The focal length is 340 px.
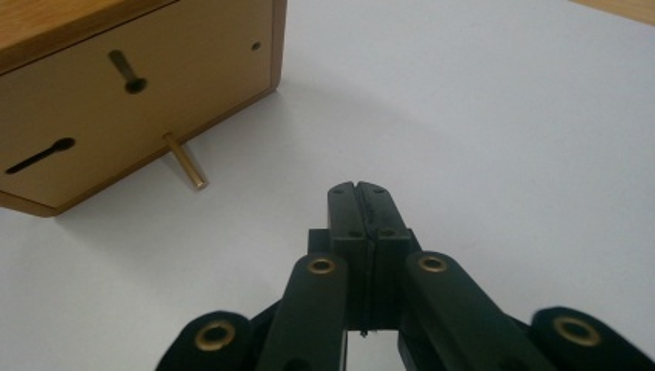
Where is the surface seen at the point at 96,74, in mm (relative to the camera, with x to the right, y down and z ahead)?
(-97, -47, 140)

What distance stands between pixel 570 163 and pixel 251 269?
0.194 m

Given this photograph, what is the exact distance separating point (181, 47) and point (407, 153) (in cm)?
13.7

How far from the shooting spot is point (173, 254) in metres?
0.182

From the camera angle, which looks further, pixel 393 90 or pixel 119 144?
pixel 393 90

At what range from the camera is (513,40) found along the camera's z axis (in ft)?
0.871

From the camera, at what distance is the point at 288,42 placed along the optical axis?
284mm

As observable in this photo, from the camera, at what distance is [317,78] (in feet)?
0.837

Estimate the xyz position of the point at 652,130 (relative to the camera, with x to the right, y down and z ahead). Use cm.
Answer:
(20.3, -3.5, 20.7)

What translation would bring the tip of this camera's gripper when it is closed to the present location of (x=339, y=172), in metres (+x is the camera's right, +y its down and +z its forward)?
(-0.001, -0.017, 0.092)

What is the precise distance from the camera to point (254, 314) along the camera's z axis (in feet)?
0.528

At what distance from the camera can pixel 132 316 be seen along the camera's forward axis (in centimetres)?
16.4

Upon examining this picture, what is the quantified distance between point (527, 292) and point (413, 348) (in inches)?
4.68

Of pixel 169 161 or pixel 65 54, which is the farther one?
pixel 169 161

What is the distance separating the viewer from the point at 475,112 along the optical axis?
225 millimetres

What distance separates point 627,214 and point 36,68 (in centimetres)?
27.9

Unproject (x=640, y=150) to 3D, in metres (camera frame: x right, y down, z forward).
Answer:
(0.188, -0.021, 0.200)

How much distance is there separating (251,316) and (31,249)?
0.137m

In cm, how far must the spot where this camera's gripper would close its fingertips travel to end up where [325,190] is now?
8.7

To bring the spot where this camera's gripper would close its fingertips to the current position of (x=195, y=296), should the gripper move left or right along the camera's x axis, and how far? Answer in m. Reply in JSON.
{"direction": "left", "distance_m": 0.075}

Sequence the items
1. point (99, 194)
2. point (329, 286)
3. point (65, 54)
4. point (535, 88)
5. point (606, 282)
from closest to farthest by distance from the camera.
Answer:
point (329, 286), point (65, 54), point (606, 282), point (99, 194), point (535, 88)

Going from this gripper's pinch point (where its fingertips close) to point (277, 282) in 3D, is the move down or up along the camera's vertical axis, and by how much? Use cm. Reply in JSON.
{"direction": "down", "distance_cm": 4.0}

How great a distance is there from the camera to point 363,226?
8.5cm

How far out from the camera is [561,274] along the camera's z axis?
0.531 ft

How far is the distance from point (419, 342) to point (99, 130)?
17.4 centimetres

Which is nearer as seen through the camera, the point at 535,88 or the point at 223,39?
the point at 223,39

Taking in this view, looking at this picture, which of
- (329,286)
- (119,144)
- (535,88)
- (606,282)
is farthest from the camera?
(535,88)
